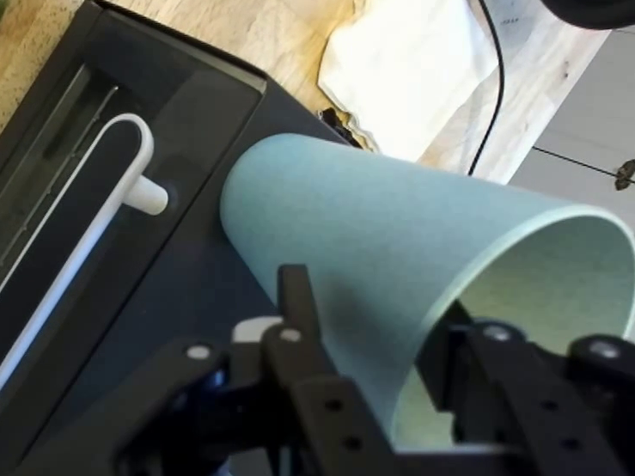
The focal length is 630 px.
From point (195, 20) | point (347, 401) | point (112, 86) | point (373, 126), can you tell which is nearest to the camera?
point (347, 401)

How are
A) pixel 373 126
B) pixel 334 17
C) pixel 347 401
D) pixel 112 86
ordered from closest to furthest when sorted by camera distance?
1. pixel 347 401
2. pixel 112 86
3. pixel 334 17
4. pixel 373 126

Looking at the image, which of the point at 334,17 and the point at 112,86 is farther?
the point at 334,17

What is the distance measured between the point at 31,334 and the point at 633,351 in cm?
19.3

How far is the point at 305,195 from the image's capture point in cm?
20.2

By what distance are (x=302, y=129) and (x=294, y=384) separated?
0.178 metres

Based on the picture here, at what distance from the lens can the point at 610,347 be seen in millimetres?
127

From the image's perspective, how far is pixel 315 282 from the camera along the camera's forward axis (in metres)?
0.181

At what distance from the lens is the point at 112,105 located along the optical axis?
0.308 metres

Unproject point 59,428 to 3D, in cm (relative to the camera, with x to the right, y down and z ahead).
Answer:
(-10.8, 8.0, 25.4)

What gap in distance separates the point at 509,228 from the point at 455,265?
15 millimetres

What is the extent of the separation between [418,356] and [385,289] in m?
0.018

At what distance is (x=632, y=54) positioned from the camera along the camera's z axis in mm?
1752

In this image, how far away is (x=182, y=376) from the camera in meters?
0.109

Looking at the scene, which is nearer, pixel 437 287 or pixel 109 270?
pixel 437 287

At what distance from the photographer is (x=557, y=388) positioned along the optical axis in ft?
0.349

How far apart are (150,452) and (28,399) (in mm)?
193

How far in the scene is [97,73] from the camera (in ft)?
1.059

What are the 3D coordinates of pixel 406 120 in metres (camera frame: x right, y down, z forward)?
(0.076, -0.103, 0.562)

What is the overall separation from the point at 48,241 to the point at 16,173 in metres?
0.143

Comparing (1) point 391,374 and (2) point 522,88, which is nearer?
(1) point 391,374

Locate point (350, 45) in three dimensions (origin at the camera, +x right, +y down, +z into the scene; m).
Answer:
(0.025, -0.150, 0.497)

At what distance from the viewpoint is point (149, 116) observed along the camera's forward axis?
28.1 cm
